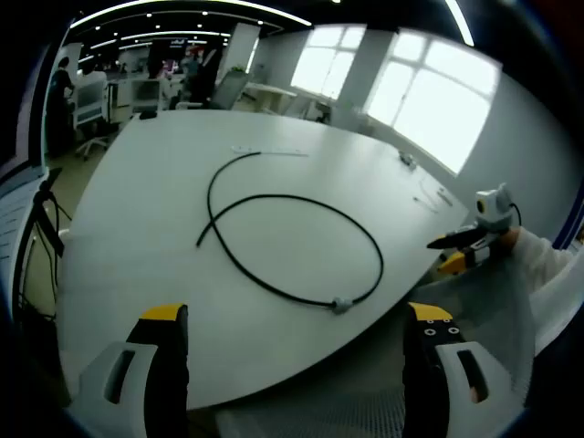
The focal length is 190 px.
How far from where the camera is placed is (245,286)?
0.852ft

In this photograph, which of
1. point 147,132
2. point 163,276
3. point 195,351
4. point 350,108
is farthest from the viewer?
point 350,108

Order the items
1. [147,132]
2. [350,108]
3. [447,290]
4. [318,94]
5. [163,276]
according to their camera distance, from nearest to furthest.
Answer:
[163,276], [447,290], [147,132], [350,108], [318,94]

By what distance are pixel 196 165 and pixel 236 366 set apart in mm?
458

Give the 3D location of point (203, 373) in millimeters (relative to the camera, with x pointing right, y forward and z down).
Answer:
(-105, 151, 176)

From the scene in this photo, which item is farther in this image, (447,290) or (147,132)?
(147,132)

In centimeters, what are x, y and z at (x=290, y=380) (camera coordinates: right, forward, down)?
(-0.6, 18.5, 20.6)

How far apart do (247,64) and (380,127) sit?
13.835 feet

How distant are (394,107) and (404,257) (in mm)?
2592

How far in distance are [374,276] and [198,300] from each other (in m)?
0.317

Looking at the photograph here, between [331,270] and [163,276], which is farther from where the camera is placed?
[331,270]

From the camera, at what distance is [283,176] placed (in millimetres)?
526

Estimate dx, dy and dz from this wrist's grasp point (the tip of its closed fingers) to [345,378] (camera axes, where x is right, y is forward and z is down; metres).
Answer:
(0.064, 0.073, 0.153)

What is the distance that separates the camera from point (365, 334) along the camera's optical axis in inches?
10.28

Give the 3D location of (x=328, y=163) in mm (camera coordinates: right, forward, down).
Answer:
(127, 714, -219)

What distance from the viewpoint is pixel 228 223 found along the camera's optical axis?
34.0cm

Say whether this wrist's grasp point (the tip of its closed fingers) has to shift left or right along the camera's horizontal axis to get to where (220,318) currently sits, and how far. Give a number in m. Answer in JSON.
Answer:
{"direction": "left", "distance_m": 0.100}

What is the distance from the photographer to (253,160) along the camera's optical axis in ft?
1.806

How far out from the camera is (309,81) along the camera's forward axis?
3.150 m

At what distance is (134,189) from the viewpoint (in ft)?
1.021

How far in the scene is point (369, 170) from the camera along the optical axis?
0.838m

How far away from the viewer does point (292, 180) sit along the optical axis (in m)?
0.528

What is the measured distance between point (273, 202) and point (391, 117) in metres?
2.648

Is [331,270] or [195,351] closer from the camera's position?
[195,351]

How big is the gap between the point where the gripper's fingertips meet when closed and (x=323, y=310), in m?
0.175

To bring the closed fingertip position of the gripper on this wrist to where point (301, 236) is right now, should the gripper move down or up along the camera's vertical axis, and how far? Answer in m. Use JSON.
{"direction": "up", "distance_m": 0.027}

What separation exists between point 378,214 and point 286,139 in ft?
1.663
